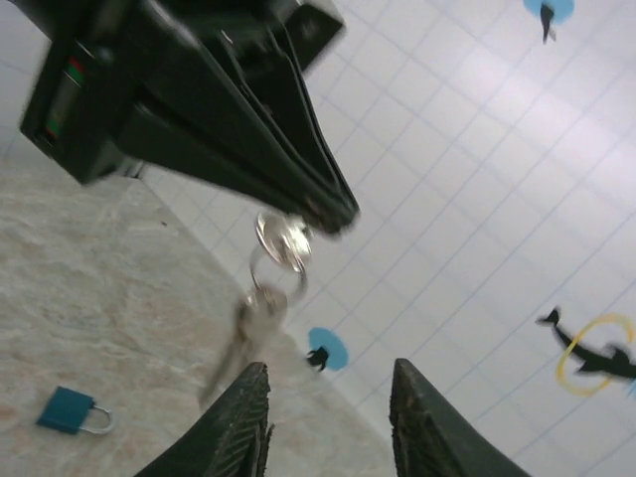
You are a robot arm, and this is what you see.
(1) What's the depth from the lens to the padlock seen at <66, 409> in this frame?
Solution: approximately 34.7 centimeters
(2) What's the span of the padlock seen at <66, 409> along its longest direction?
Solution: approximately 6.4 centimeters
